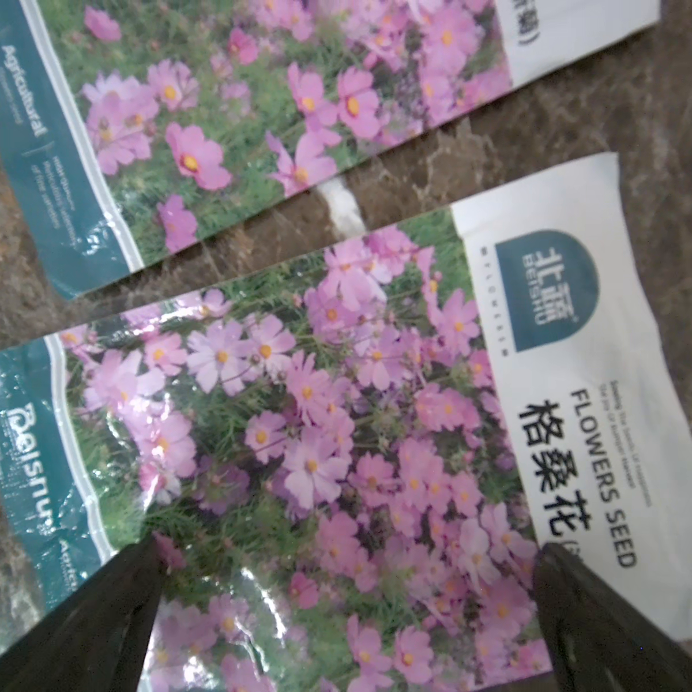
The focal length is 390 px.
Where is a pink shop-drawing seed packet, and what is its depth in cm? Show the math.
Position in the image: (401, 407)
Edges: (36, 573), (673, 390)
Size in pixels = √((673 − 36)² + (573 − 390)²) = 663 px
True size ≈ 17.4 cm
Depth = focal length × true size / size in pixels = 390 × 17.4 / 663 = 10.2 cm
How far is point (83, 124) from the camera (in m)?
0.10
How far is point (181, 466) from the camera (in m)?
0.10
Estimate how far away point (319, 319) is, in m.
0.10
